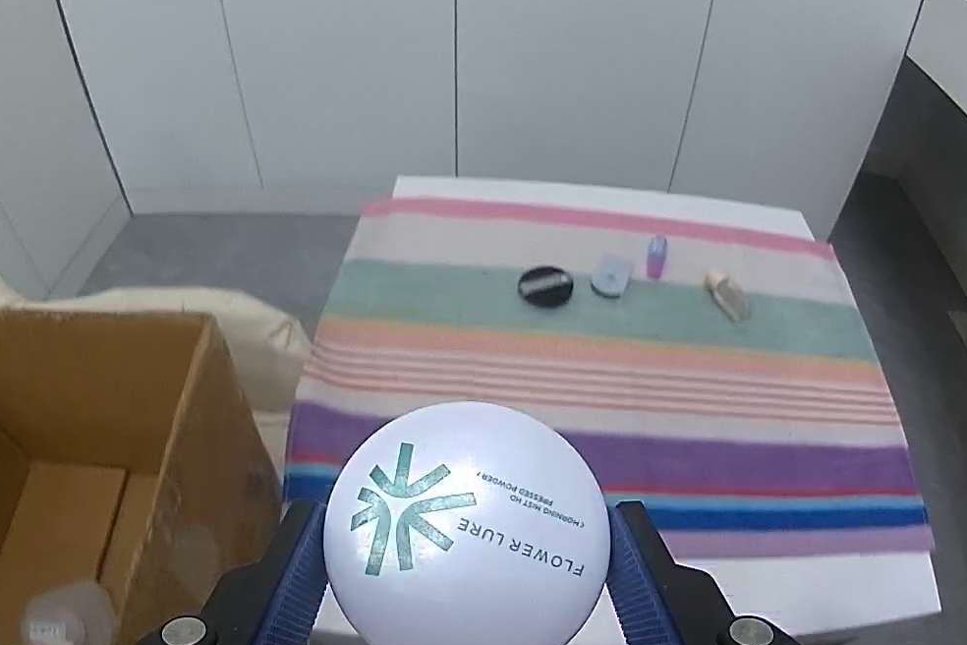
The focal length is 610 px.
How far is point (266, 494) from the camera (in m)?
0.453
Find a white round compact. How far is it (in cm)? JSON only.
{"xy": [467, 535], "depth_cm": 10.5}
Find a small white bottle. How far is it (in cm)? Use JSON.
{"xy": [59, 618], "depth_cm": 37.9}
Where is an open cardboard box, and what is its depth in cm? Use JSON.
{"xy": [7, 487], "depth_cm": 46.8}
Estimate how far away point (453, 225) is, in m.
0.674
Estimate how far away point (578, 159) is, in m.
1.219
